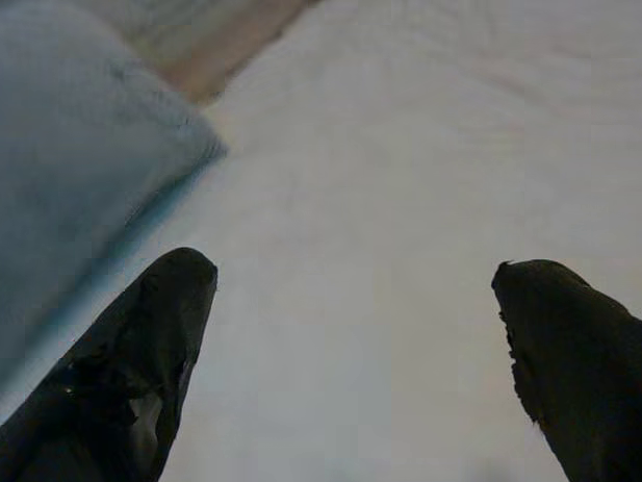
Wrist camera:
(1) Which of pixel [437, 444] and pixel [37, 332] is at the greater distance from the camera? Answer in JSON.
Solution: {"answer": "pixel [37, 332]"}
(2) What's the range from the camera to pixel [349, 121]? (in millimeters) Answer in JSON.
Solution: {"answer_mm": 521}
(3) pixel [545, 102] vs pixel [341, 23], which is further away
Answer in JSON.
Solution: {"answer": "pixel [341, 23]"}
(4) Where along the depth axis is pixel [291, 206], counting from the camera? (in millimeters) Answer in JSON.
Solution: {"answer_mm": 412}
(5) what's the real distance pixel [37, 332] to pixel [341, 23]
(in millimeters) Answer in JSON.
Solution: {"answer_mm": 737}
